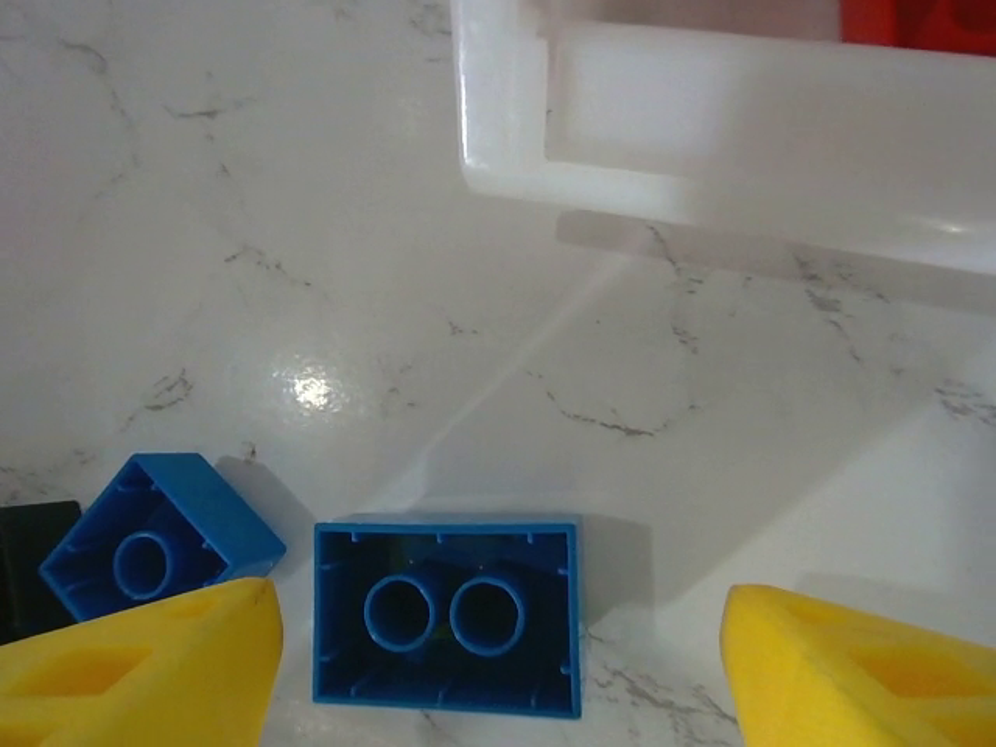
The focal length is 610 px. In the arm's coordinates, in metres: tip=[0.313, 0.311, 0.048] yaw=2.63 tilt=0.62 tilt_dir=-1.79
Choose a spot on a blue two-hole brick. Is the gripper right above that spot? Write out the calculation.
Blue two-hole brick: pixel (447, 615)
Going straight down, the gripper lands at: (519, 596)
Offset right in the image ≈ -0.014 m
Offset up in the image ≈ -0.004 m
Image right, in the arm's axes = (cos(yaw), sin(yaw)) = (cos(2.63), sin(2.63)) = (-0.872, 0.490)
Image up, in the arm's axes = (-sin(yaw), cos(yaw)) = (-0.490, -0.872)
Move = offset right × image right + offset up × image up = -0.014 × (-0.872, 0.490) + (-0.004) × (-0.490, -0.872) = (0.014, -0.003) m
Goal = tip + move = (0.313, 0.311) + (0.014, -0.003) = (0.327, 0.308) m
Length of the move = √(0.014² + (-0.003)²) = 0.014 m
Lined up (within 0.02 m)? 0.014 < 0.02, so yes
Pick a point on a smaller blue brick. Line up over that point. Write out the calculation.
Smaller blue brick: pixel (157, 551)
Going straight down, the gripper lands at: (519, 596)
Offset right in the image ≈ -0.074 m
Offset up in the image ≈ 0.005 m
Image right, in the arm's axes = (cos(yaw), sin(yaw)) = (cos(2.63), sin(2.63)) = (-0.872, 0.490)
Image up, in the arm's axes = (-sin(yaw), cos(yaw)) = (-0.490, -0.872)
Move = offset right × image right + offset up × image up = -0.074 × (-0.872, 0.490) + 0.005 × (-0.490, -0.872) = (0.062, -0.041) m
Goal = tip + move = (0.313, 0.311) + (0.062, -0.041) = (0.375, 0.270) m
Length of the move = √(0.062² + (-0.041)²) = 0.074 m
Lined up before the move (within 0.02 m)? 0.074 ≥ 0.02, so no
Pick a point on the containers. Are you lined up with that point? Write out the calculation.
Containers: pixel (747, 131)
Going straight down, the gripper lands at: (519, 596)
Offset right in the image ≈ 0.038 m
Offset up in the image ≈ 0.071 m
Image right, in the arm's axes = (cos(yaw), sin(yaw)) = (cos(2.63), sin(2.63)) = (-0.872, 0.490)
Image up, in the arm's axes = (-sin(yaw), cos(yaw)) = (-0.490, -0.872)
Move = offset right × image right + offset up × image up = 0.038 × (-0.872, 0.490) + 0.071 × (-0.490, -0.872) = (-0.068, -0.043) m
Goal = tip + move = (0.313, 0.311) + (-0.068, -0.043) = (0.245, 0.268) m
Length of the move = √((-0.068)² + (-0.043)²) = 0.080 m
Lined up (within 0.02 m)? 0.080 ≥ 0.02, so no
